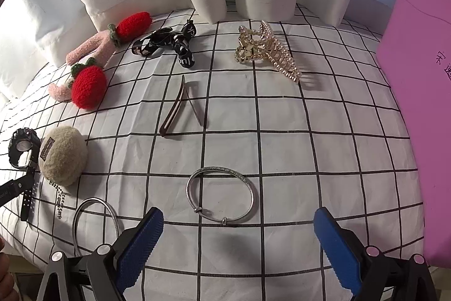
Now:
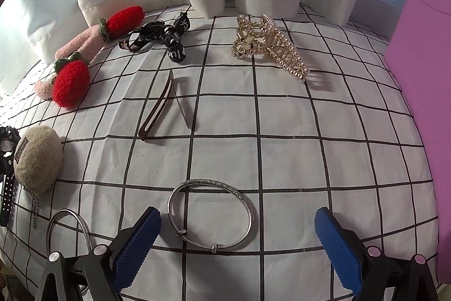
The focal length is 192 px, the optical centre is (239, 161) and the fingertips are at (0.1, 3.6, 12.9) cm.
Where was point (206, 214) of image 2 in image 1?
[217, 194]
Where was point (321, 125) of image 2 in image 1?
[311, 120]
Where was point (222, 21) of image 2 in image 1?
[225, 27]
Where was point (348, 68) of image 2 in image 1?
[339, 68]
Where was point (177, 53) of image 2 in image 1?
[187, 60]
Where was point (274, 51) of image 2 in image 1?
[271, 56]
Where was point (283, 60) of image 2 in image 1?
[280, 64]
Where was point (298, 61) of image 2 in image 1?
[292, 66]
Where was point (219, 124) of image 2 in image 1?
[227, 122]
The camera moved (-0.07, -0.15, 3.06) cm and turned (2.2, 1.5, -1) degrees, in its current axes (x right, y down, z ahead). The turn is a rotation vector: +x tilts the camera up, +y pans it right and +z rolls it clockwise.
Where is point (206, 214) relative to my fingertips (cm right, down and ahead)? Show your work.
In image 1: (217, 194)
Lens distortion: small
With the camera's turn undone = (217, 194) rotated by (-2.2, -1.5, 1) degrees = (211, 201)
Shift in y = 201 - 214 = -13 px
Pixels from centre = 201 - 161 = 40 px
Depth = (focal length × move down - pixels from centre × move ahead) / shift = (192 × (-0.15) - 40 × 3.06) / (-13) = (-28.8 - 122.4) / (-13) = -151.2 / (-13) = 11.6 cm
Right of the camera = (x - centre x) × depth / focal length = (206 - 239) × 11.6 / 192 = -2.0 cm
Down from the camera = (y - centre y) × depth / focal length = (214 - 161) × 11.6 / 192 = 3.2 cm
From the fingertips = (right, down, depth) - fingertips = (-2.0, 3.2, 11.6) - (0.1, 3.6, 12.9) = (-2.1, -0.4, -1.3) cm
Would closing now pinch that exact spot? maybe
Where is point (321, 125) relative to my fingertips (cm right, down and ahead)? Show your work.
In image 1: (311, 120)
Lens distortion: small
With the camera's turn undone = (311, 120) rotated by (-2.2, -1.5, 1) degrees = (305, 129)
Shift in x = 305 - 321 = -16 px
Pixels from centre = 305 - 239 = 66 px
Depth = (focal length × move right - pixels from centre × move ahead) / shift = (192 × (-0.07) - 66 × 3.06) / (-16) = (-13.44 - 201.96) / (-16) = -215.4 / (-16) = 13.5 cm
Right of the camera ≈ 6.2 cm
Down from the camera ≈ -2.7 cm
From the fingertips = (right, down, depth) - fingertips = (6.2, -2.7, 13.5) - (0.1, 3.6, 12.9) = (6.1, -6.3, 0.6) cm
Would closing now pinch that exact spot? no
